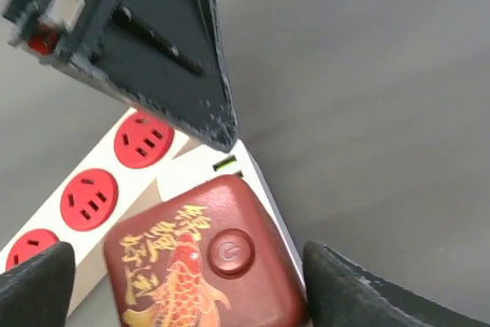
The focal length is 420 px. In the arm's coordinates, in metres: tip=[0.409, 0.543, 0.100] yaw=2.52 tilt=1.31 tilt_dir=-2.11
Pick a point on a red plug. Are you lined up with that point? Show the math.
Red plug: pixel (201, 304)
Where the gripper would land if lowered straight down: (188, 252)
Offset right in the image ≈ 0.011 m
Offset up in the image ≈ -0.022 m
Image right, in the arm's axes = (cos(yaw), sin(yaw)) = (cos(2.52), sin(2.52)) = (-0.813, 0.582)
Image up, in the arm's axes = (-sin(yaw), cos(yaw)) = (-0.582, -0.813)
Move = offset right × image right + offset up × image up = 0.011 × (-0.813, 0.582) + (-0.022) × (-0.582, -0.813) = (0.004, 0.024) m
New position = tip + move = (0.409, 0.543) + (0.004, 0.024) = (0.413, 0.567) m
Length of the move = √(0.004² + 0.024²) = 0.024 m
Lined up (within 0.02 m)? 0.024 ≥ 0.02, so no
